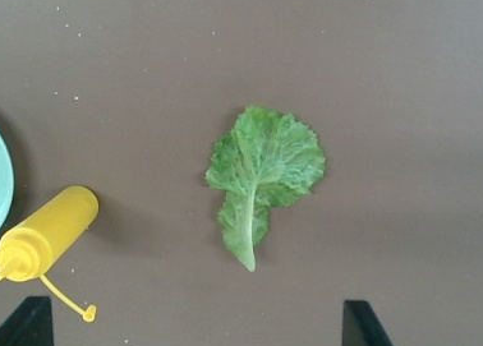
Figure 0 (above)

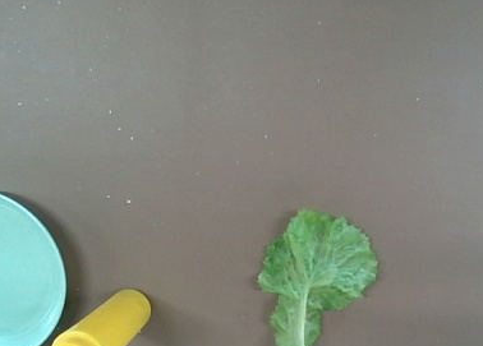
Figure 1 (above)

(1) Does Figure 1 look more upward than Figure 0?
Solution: yes
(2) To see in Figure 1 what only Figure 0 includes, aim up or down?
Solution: down
